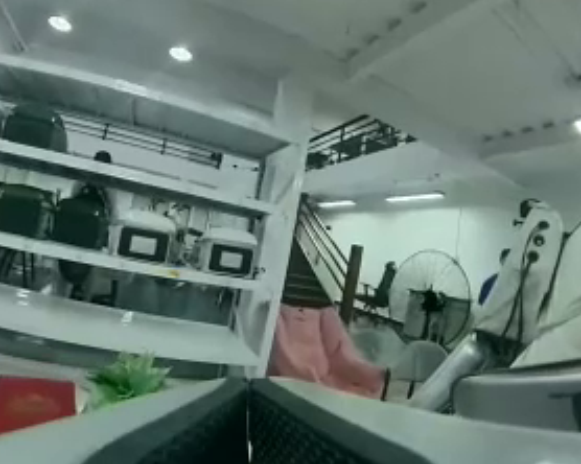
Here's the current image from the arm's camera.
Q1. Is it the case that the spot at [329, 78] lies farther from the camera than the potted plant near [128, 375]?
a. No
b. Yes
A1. b

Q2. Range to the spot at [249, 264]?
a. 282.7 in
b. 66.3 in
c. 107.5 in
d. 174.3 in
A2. b

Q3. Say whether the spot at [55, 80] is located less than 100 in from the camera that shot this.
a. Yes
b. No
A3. a

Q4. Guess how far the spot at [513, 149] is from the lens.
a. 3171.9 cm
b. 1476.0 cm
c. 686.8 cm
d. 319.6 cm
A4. d

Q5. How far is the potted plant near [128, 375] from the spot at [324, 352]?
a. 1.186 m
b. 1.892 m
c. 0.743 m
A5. b

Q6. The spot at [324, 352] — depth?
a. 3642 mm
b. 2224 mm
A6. b

